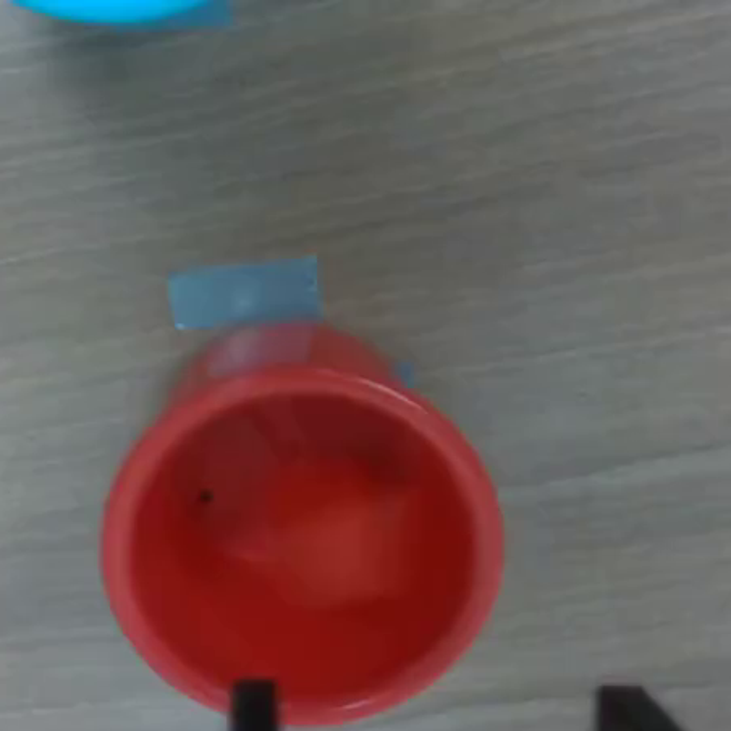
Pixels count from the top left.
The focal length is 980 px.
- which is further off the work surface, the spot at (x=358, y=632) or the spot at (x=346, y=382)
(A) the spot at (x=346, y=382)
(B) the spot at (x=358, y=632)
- (A) the spot at (x=346, y=382)
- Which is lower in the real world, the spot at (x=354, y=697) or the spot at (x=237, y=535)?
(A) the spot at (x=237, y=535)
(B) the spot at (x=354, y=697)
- (A) the spot at (x=237, y=535)
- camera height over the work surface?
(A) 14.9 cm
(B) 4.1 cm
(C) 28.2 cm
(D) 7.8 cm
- (C) 28.2 cm
